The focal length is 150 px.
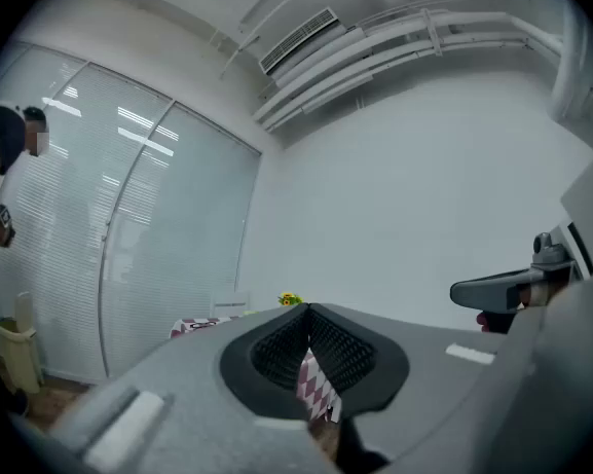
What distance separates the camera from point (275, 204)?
1.63 metres

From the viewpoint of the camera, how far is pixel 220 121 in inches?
48.76

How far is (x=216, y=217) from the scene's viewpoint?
4.171ft

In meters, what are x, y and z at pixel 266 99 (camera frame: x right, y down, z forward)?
(-0.434, -1.847, 1.644)

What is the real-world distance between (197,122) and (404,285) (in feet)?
6.76

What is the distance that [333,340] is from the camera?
0.238ft

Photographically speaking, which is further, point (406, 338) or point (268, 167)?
point (268, 167)

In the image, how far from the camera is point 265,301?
1.36 metres

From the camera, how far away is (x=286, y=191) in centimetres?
156.9

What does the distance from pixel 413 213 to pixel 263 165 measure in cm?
154.3

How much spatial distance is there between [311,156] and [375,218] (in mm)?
955

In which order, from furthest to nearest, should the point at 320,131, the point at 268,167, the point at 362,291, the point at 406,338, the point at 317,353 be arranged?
the point at 268,167, the point at 320,131, the point at 362,291, the point at 317,353, the point at 406,338

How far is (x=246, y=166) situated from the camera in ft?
4.95

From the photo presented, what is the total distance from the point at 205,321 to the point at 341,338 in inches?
35.39

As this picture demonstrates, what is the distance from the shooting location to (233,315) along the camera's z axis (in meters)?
1.23

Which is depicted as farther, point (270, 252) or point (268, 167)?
point (268, 167)

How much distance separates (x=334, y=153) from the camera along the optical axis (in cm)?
125.8

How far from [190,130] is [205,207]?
0.74 m

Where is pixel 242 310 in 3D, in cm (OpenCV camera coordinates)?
(-49.4, 65.9, 130.4)

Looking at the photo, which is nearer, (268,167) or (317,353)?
(317,353)

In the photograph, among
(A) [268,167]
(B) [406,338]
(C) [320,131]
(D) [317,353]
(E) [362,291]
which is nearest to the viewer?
(B) [406,338]

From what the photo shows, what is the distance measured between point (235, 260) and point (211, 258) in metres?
0.23

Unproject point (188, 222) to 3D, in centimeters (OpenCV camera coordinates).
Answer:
(-85.3, -10.6, 109.7)
